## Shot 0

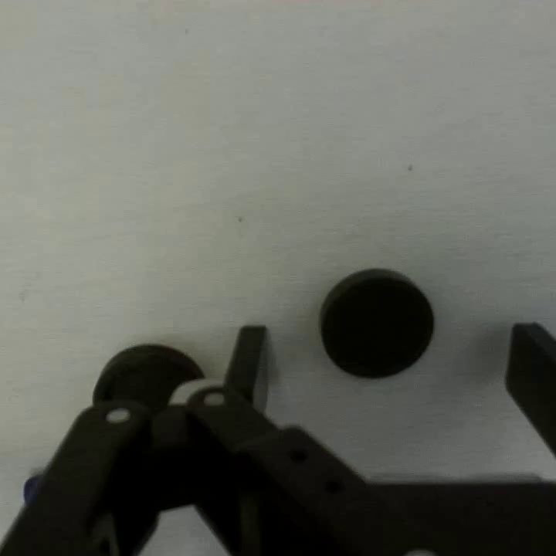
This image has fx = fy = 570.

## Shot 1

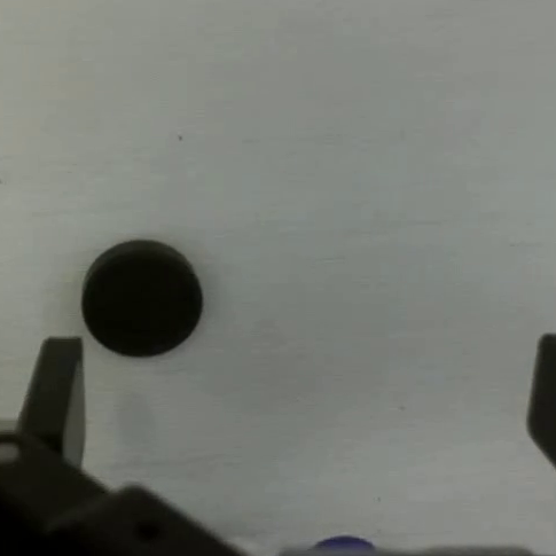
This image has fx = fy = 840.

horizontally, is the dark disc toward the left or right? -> left
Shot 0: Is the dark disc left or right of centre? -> right
